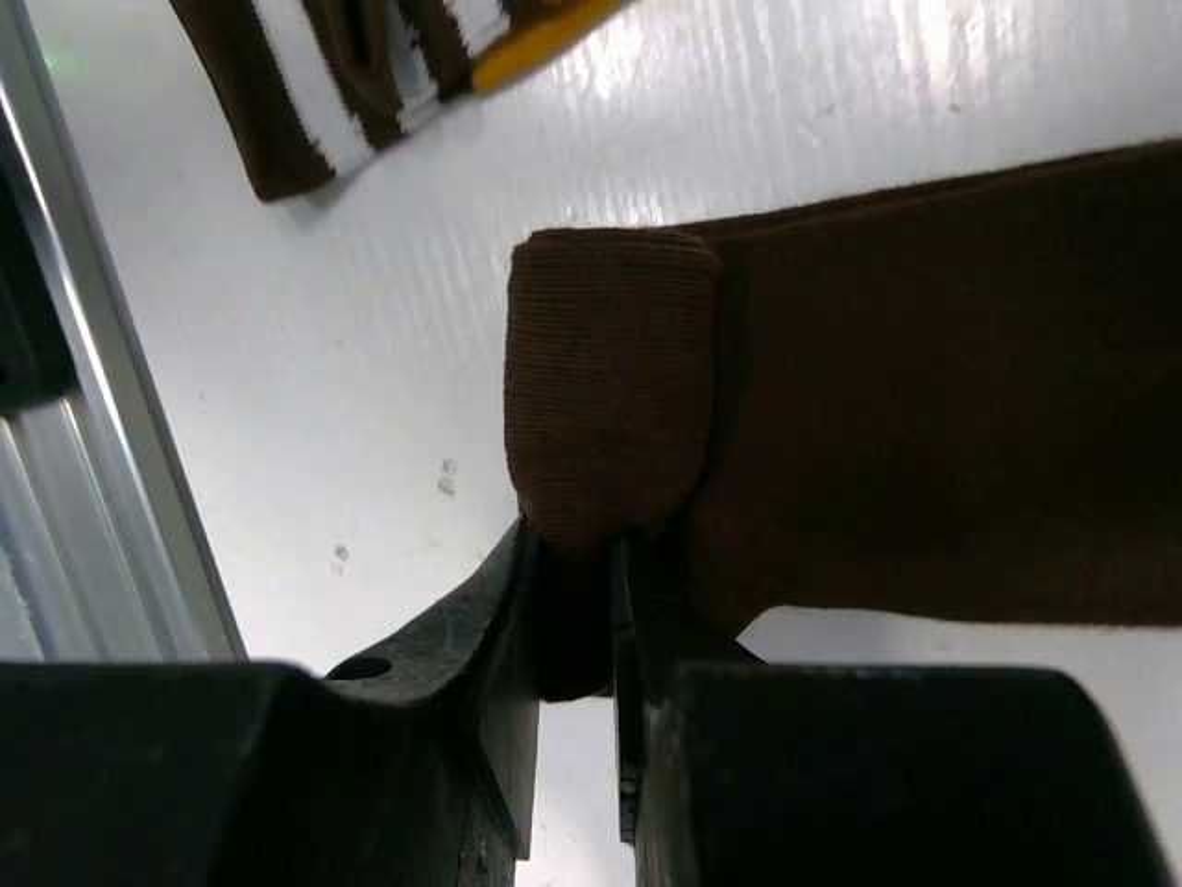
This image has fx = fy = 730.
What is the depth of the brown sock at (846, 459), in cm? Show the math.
True span ≈ 7.8 cm
Opposite edges: (842, 200), (849, 606)
Span in the image = √((849 - 842)² + (606 - 200)²) = 406 px
Distance from the camera = focal length × true span / span in the image = 730 × 7.8 / 406 = 14.0 cm
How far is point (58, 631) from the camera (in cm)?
23.0
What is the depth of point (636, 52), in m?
0.14
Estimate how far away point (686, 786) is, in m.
0.03
